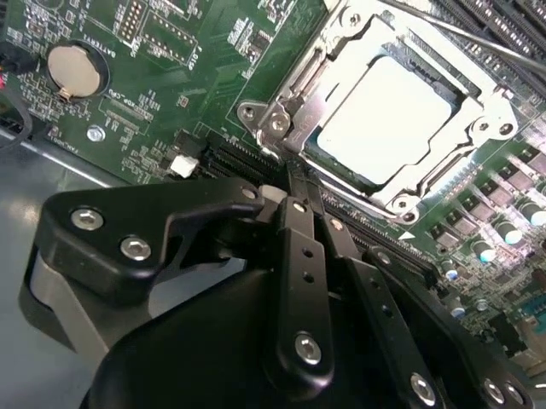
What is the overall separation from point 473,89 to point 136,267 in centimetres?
13.9

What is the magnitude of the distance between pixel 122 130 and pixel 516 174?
0.575ft

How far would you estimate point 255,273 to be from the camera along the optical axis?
86mm

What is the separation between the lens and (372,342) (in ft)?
0.242

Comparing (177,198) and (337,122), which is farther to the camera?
(337,122)

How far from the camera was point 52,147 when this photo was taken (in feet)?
0.502

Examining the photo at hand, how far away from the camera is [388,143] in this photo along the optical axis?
14.0 centimetres

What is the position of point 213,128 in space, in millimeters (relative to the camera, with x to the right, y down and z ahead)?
(-25, -33, 148)

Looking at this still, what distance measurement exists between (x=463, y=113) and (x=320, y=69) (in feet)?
0.197

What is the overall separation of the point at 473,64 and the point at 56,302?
0.154 metres

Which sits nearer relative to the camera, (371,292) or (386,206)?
(371,292)

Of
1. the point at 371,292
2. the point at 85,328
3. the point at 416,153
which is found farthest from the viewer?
the point at 416,153

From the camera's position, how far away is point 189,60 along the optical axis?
133 mm

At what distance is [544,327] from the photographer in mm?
194

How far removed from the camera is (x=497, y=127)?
0.458ft

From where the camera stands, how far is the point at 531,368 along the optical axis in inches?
7.45

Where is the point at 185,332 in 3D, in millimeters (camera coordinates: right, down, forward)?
(-16, 24, 63)

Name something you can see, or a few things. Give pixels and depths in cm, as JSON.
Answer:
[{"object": "thin metal lever rod", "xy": [452, 27], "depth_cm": 12.1}, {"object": "coin battery", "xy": [75, 69], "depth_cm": 13.0}, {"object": "cpu cover", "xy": [294, 106], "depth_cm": 13.6}]
